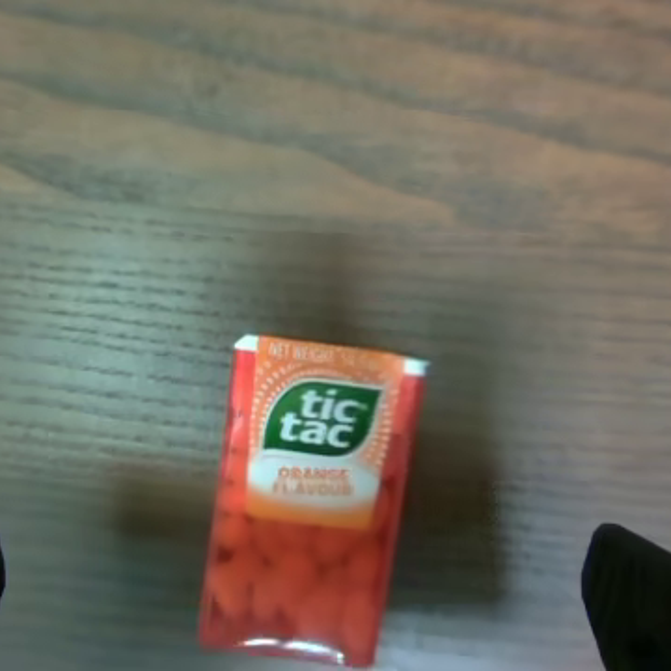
the orange box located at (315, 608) up/down from approach axis (gripper frame):
down: 2.2 centimeters
the orange box sideways correction:
right: 0.6 centimeters
the orange box forward separation from the gripper tips along the gripper's axis:
0.9 centimeters
